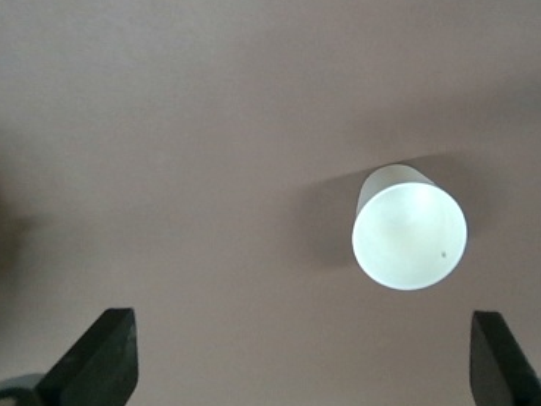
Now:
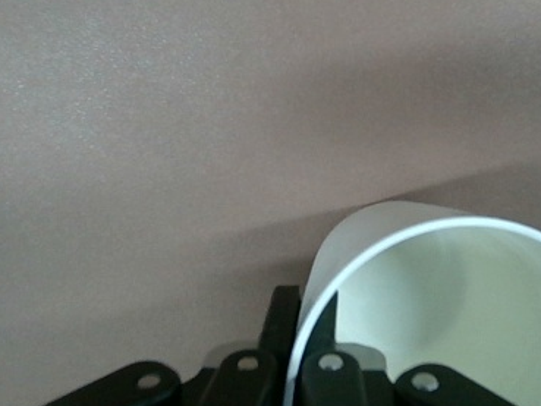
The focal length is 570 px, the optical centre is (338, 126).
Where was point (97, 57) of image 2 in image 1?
[273, 101]
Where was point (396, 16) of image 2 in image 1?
[401, 84]
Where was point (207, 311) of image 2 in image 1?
[319, 208]
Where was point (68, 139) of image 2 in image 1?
[260, 136]
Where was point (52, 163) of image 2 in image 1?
[253, 146]
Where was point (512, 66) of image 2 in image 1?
[451, 105]
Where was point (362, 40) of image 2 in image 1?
[387, 94]
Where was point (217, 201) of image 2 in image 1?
[324, 161]
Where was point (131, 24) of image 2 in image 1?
[288, 87]
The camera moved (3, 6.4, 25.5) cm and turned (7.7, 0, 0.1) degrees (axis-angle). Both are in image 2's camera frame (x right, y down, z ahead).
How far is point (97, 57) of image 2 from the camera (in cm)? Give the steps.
Same point in image 1: (273, 101)
Lens distortion: small
Without the rotation = (273, 101) rotated by (-7.7, 0, -0.1) degrees = (273, 178)
Disparity in x = 273 - 97 = 176 px
Pixels from centre = 273 - 338 = -65 px
Depth = (focal length * move right - pixels from centre * move ahead) / disparity = (570 * 3 - (-65) * 25.5) / 176 = (1710 - (-1657.5)) / 176 = 3367.5 / 176 = 19.1 cm
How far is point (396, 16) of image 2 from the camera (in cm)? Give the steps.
Same point in image 1: (401, 84)
Lens distortion: small
Without the rotation = (401, 84) rotated by (-7.7, 0, -0.1) degrees = (401, 161)
Disparity in y = 161 - 16 = 145 px
Pixels from centre = 161 - 126 = 35 px
Depth = (focal length * move down - pixels from centre * move ahead) / disparity = (570 * 6.4 - 35 * 25.5) / 145 = (3648 - 892.5) / 145 = 2755.5 / 145 = 19.0 cm
